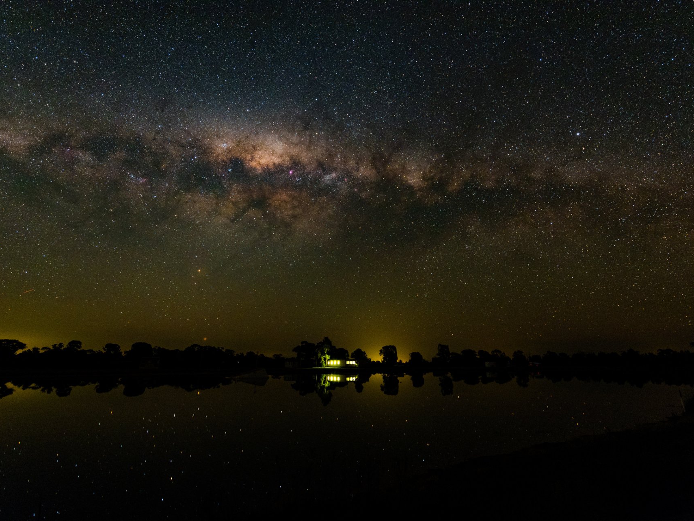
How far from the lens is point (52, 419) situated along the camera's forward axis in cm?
2430

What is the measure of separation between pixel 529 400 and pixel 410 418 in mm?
16549

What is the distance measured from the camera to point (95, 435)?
20.2 meters

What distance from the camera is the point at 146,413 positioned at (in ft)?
88.3

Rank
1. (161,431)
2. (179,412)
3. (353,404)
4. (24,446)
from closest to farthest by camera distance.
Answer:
(24,446)
(161,431)
(179,412)
(353,404)

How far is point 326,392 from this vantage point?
138ft

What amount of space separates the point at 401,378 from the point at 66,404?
179 feet

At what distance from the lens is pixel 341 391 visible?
43.0m

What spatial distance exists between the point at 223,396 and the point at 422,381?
36113mm

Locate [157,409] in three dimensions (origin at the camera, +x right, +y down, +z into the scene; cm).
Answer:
(-1423, 1125, 2869)

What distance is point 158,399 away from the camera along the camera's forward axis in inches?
1343

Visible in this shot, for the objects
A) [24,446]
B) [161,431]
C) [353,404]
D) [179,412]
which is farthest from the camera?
[353,404]

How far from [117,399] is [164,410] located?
28.9 ft

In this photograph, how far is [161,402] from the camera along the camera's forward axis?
32.4 metres

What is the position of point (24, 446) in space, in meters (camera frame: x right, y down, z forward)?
(-15.31, 8.86, 18.00)

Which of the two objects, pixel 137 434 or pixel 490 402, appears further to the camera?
pixel 490 402

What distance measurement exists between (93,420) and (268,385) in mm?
27046

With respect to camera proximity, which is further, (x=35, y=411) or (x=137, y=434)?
(x=35, y=411)

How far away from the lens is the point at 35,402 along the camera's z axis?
107ft

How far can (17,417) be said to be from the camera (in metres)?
25.0

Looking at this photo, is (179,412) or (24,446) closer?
(24,446)

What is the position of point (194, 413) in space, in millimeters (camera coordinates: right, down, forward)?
(-10721, 10815, 26827)

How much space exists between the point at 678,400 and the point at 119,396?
176 ft
